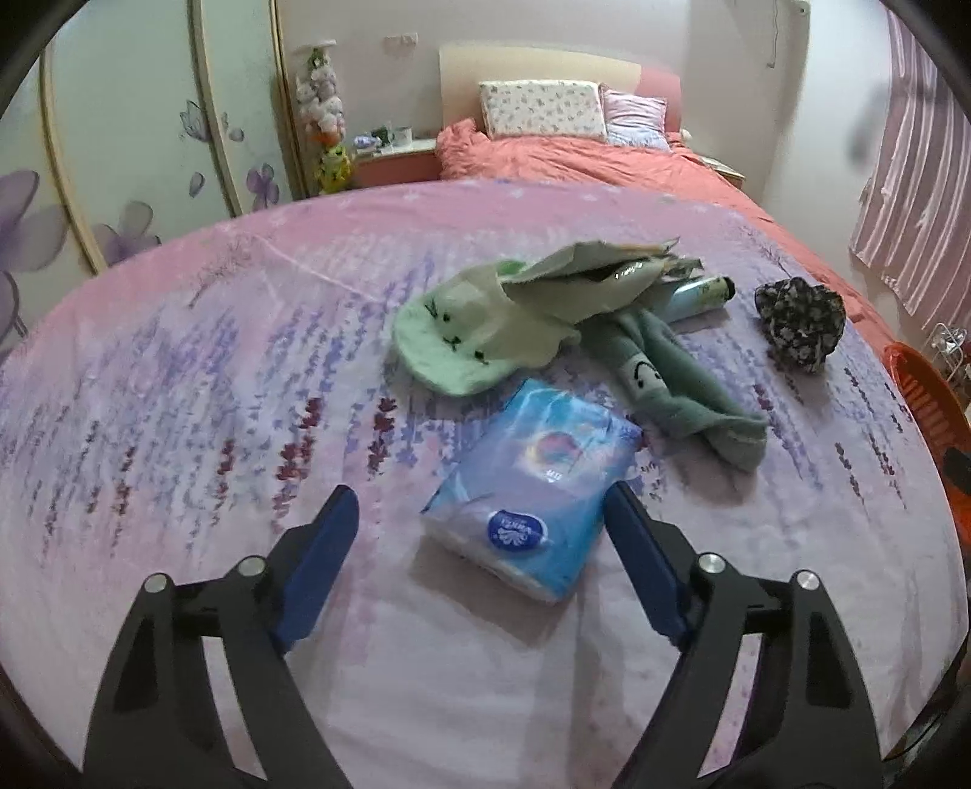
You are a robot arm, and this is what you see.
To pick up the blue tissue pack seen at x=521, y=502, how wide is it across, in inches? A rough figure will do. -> I'd say 2 in.
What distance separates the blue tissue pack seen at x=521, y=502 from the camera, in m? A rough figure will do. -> Approximately 0.11 m.
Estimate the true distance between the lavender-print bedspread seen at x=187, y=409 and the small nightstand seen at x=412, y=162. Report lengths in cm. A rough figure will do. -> approx 184 cm
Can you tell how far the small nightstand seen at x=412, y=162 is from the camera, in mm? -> It's about 1572 mm away.
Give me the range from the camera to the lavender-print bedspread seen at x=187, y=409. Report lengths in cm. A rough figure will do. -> Looks like 17 cm.
